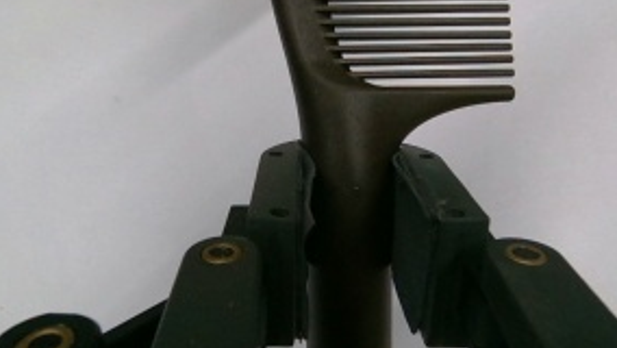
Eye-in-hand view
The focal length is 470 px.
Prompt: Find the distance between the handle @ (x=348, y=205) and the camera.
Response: About 3.8 inches

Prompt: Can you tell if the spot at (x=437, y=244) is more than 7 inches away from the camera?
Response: No

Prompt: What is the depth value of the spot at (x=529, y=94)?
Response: About 7.7 inches

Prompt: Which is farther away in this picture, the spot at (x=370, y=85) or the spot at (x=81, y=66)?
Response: The spot at (x=81, y=66)

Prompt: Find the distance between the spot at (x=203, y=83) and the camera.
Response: About 7.9 inches

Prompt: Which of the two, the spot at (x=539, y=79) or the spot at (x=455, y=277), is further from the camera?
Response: The spot at (x=539, y=79)

